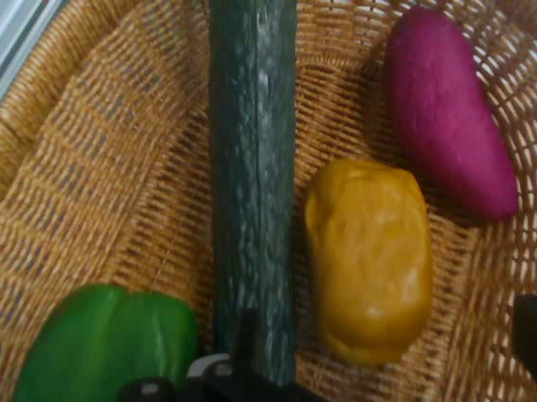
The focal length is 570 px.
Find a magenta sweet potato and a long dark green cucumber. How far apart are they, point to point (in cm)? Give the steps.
Magenta sweet potato: pixel (449, 112), depth ≈ 26.4 cm
Long dark green cucumber: pixel (251, 168), depth ≈ 23.3 cm
Gap across the image ≈ 9.4 cm
Depth gap = 26.4 − 23.3 = 3.1 cm
Total distance = √(gap across the image² + depth gap²) = √(9.4² + 3.1²) = 9.9 cm
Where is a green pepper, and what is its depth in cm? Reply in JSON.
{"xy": [91, 358], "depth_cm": 21.3}
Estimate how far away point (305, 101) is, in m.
0.307
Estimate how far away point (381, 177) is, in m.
0.252
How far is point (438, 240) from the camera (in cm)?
28.9
